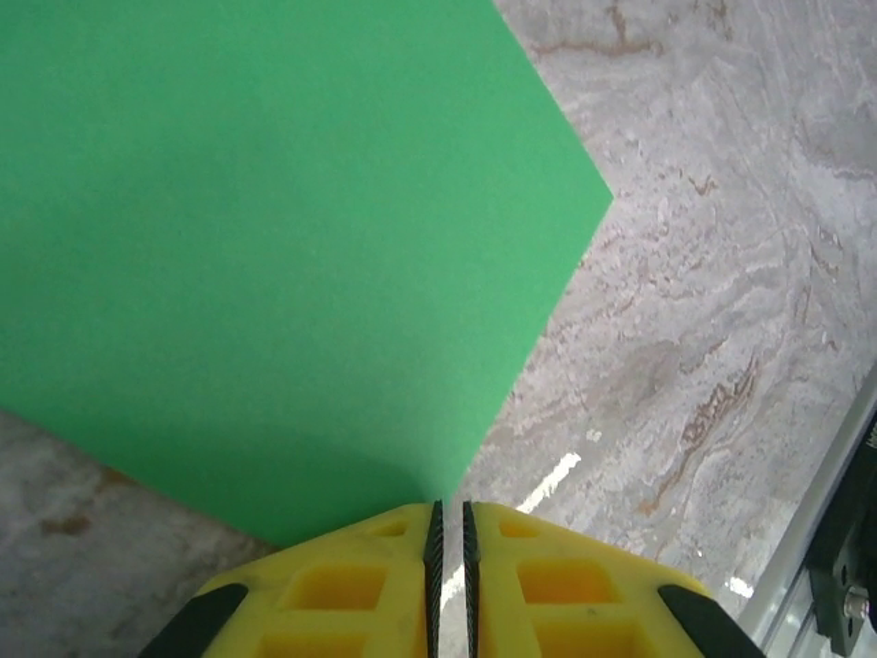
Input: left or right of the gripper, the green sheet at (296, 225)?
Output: left
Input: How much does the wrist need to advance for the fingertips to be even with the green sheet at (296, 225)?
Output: approximately 7 millimeters
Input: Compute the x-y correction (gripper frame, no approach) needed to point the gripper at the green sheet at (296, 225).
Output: left by 23 millimeters, up by 52 millimeters
